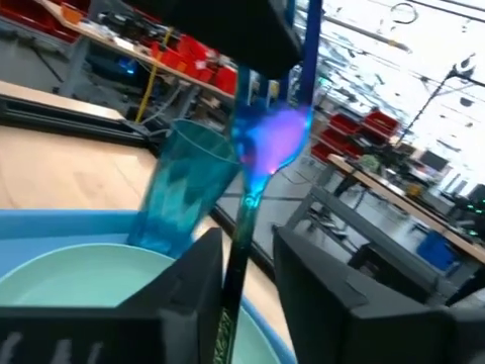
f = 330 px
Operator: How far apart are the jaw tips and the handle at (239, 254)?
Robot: Approx. 15 mm.
